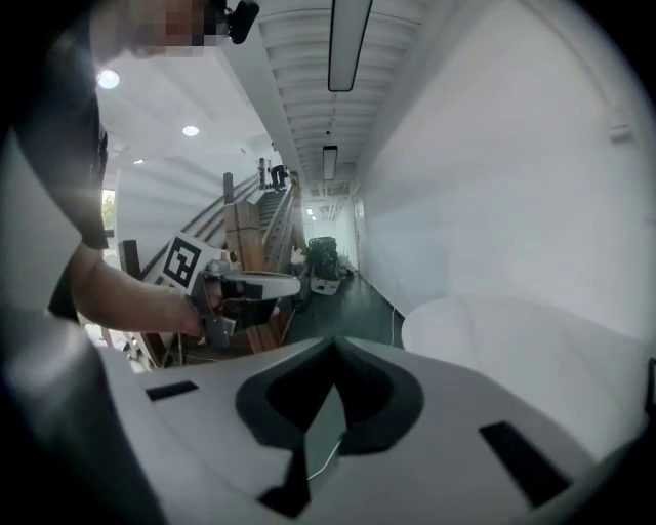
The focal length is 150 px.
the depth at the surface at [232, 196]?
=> Along the camera's viewing axis, the surface at [232, 196] is 281 centimetres out.
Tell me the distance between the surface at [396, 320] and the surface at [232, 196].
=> The surface at [232, 196] lies at a distance from the surface at [396, 320] of about 374 centimetres.
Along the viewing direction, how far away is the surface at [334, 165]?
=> The surface at [334, 165] has a depth from the camera of 245 centimetres.
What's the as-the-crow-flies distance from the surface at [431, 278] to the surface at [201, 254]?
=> Measured point to point, the surface at [431, 278] and the surface at [201, 254] are 142 centimetres apart.
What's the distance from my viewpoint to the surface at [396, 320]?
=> The surface at [396, 320] has a depth from the camera of 178 centimetres.
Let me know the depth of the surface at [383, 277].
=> The image puts the surface at [383, 277] at a depth of 232 centimetres.
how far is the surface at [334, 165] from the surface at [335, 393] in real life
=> distance from the surface at [335, 393] to the surface at [334, 165] is roughly 304 centimetres
